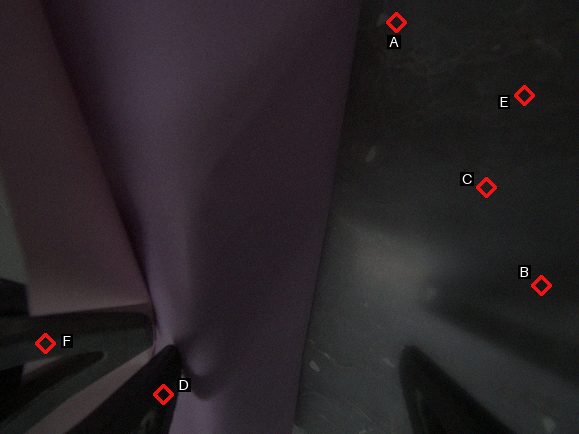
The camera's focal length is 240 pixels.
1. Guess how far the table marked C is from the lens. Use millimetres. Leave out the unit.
83
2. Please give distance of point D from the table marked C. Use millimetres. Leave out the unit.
127
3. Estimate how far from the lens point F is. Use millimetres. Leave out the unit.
75
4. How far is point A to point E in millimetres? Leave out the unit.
47
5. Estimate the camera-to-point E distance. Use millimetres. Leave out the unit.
72
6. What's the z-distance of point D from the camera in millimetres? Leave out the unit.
79
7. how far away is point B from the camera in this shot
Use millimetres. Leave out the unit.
81
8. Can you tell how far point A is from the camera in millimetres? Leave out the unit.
86
